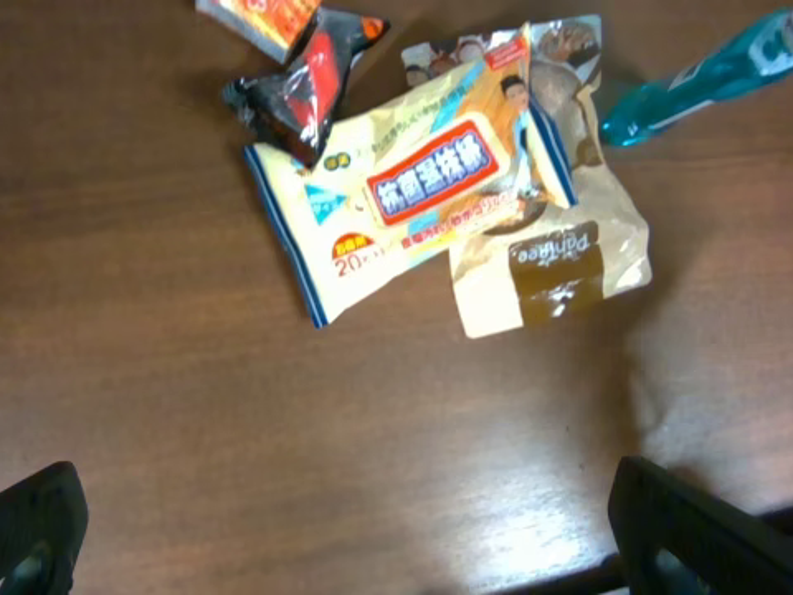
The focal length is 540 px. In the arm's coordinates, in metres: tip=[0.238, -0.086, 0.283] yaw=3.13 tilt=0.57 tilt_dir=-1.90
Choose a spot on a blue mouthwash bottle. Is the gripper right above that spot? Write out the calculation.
Blue mouthwash bottle: at (792, 35)
Spot straight below the gripper: (265, 379)
Offset right in the picture ~ 0.292 m
Offset up in the picture ~ 0.208 m
Picture right, in the arm's axes = (cos(yaw), sin(yaw)) = (cos(3.13), sin(3.13)) = (-1.000, 0.012)
Picture up, in the arm's axes = (-sin(yaw), cos(yaw)) = (-0.012, -1.000)
Move = offset right * picture right + offset up * picture up = 0.292 * (-1.000, 0.012) + 0.208 * (-0.012, -1.000) = (-0.294, -0.204) m
Goal = tip + move = (0.238, -0.086) + (-0.294, -0.204) = (-0.056, -0.290) m
Length of the move = sqrt((-0.294)**2 + (-0.204)**2) = 0.358 m
Lined up (within 0.02 m)? 0.358 >= 0.02, so no
